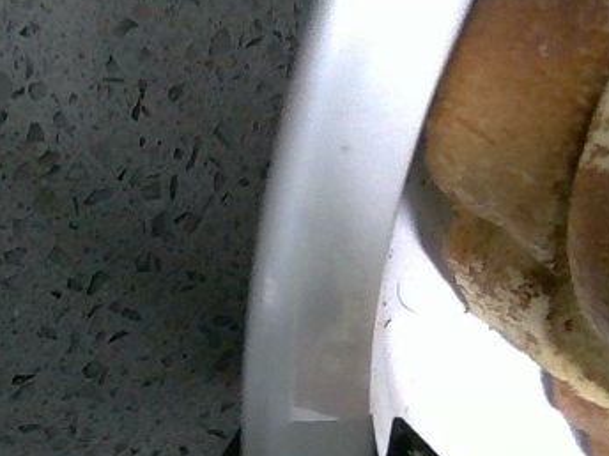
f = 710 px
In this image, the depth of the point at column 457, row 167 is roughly 8.6 centimetres.
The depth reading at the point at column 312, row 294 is 6.5 centimetres.
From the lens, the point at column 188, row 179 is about 9.2 centimetres away.
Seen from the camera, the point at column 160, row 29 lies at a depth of 8.5 centimetres.
